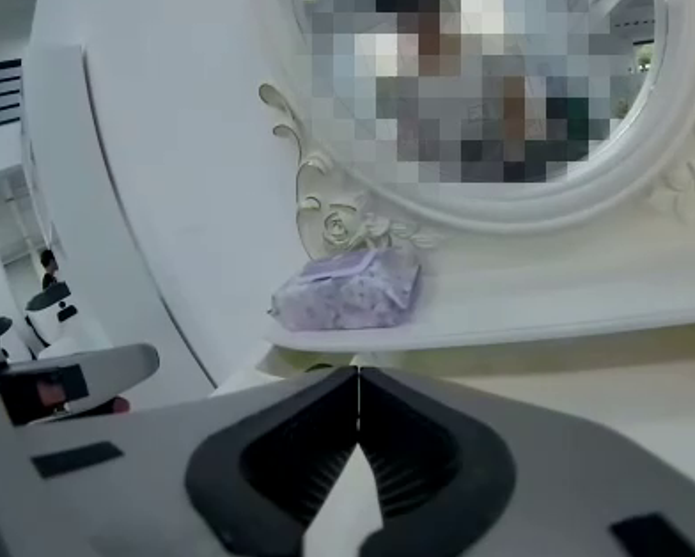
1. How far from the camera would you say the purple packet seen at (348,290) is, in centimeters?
Close to 27.3 centimeters.
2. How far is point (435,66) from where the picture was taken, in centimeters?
23.3 centimeters, roughly.
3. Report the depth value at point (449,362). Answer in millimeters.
It's about 322 millimeters away.
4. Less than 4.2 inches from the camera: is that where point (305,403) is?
yes
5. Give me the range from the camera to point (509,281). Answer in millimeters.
Approximately 278 millimeters.
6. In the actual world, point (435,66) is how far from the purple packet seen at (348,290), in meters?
Best guess: 0.267 meters.
